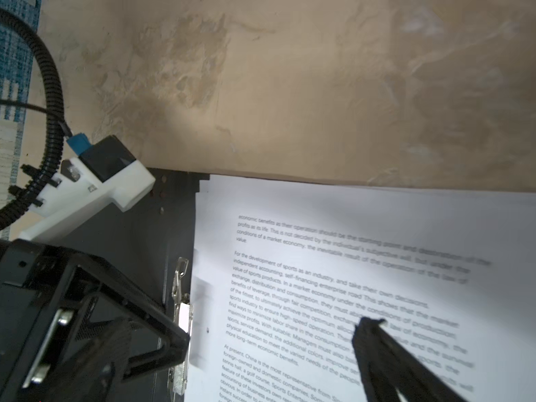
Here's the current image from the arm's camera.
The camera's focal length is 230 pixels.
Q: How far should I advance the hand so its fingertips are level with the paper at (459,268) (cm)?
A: It's 3.4 centimetres.
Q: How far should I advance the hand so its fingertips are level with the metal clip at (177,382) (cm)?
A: It's 6.3 centimetres.
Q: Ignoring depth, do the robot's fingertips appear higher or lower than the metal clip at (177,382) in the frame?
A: In the frame, the robot's fingertips appear higher than the metal clip at (177,382).
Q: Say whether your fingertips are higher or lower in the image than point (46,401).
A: The fingertips are higher in the image.
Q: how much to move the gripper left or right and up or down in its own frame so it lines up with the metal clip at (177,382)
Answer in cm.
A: To center the metal clip at (177,382) on the tool axis, the gripper moves 6.0 centimetres to the left and 15.1 centimetres down.
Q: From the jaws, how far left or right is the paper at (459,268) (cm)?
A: Roughly 11.9 centimetres to the right for the paper at (459,268).
